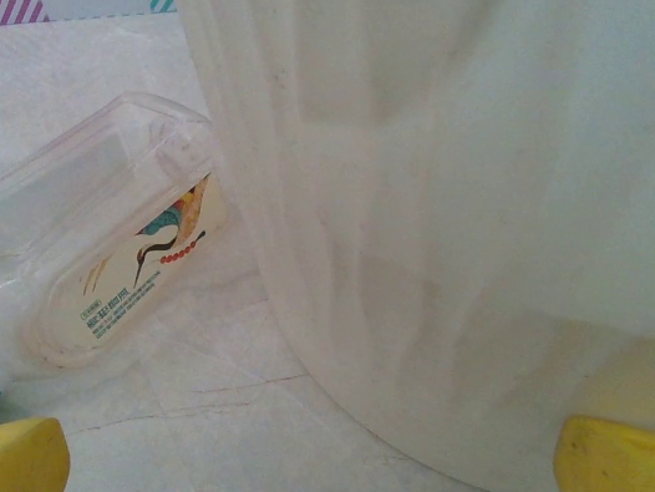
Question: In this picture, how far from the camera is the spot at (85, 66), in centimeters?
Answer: 33.0 cm or so.

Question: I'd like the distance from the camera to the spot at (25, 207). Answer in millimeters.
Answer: 166 mm from the camera.

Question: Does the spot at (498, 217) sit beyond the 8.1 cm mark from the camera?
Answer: no

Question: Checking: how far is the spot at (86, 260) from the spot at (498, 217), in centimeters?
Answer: Looks like 14.1 cm.

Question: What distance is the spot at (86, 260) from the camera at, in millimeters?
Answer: 160 mm, roughly.

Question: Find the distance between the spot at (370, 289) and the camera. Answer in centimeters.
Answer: The camera is 9.4 cm from the spot at (370, 289).

